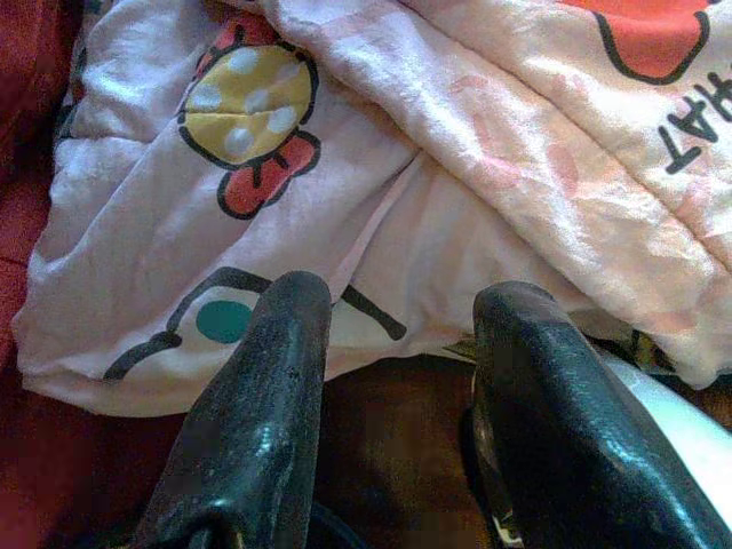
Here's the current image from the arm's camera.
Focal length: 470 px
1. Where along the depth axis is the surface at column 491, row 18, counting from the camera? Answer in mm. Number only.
194
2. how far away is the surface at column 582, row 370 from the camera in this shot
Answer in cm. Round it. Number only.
6
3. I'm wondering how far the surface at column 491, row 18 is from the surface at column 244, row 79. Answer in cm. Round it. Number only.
12
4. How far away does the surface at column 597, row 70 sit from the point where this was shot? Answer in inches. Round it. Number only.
8
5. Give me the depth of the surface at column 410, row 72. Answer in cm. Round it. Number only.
20
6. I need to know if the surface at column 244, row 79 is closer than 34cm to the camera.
Yes
